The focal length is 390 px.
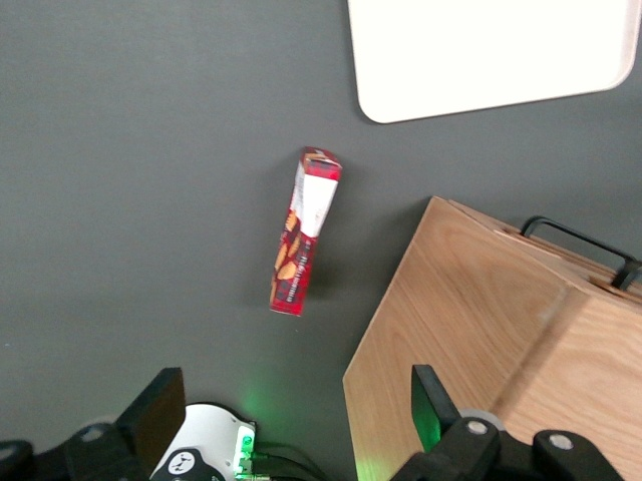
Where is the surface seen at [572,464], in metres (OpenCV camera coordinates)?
(0.056, 0.049, 0.087)

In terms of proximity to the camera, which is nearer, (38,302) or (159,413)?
(159,413)

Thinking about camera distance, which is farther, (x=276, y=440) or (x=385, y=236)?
(x=276, y=440)

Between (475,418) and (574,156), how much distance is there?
1.978 ft

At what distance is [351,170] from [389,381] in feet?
0.961

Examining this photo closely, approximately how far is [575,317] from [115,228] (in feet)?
1.860

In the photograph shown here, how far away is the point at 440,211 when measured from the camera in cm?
53.4

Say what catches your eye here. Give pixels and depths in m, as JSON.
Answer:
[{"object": "box", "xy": [304, 231], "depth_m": 0.475}]

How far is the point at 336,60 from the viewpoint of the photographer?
1.661ft

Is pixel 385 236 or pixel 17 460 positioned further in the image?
pixel 385 236

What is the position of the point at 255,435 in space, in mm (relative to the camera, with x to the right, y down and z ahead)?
(-127, 351, 716)

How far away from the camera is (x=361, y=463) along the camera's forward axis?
1.672 ft

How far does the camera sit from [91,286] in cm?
59.2

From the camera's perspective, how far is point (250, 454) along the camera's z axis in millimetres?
714

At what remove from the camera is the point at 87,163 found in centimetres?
52.8

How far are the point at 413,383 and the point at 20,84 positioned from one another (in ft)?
1.958

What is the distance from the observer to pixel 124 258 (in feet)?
1.903

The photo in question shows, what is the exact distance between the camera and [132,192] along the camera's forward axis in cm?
54.7
